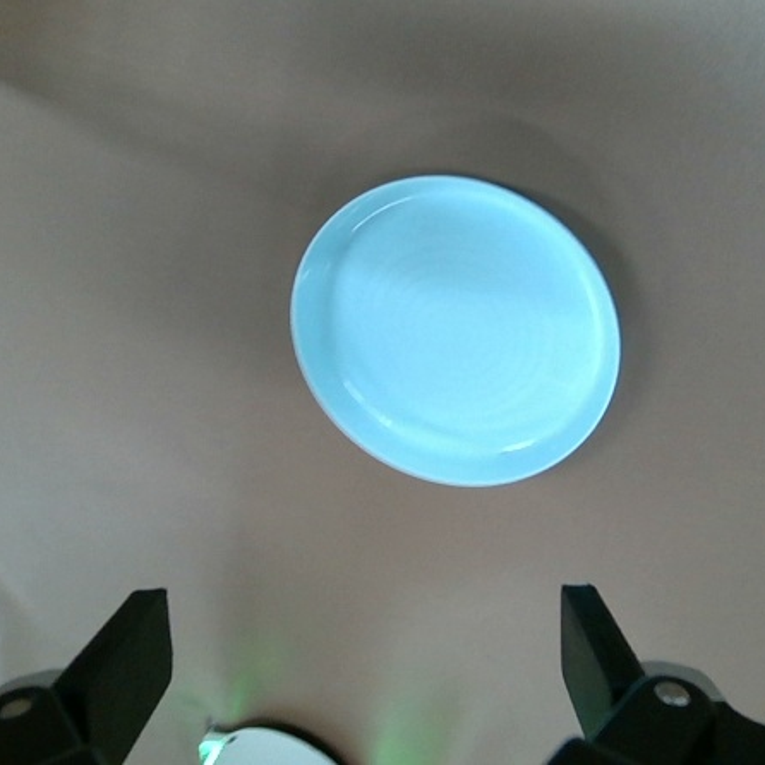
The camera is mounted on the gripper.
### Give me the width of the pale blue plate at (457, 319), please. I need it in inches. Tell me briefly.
Just about 7.2 inches.

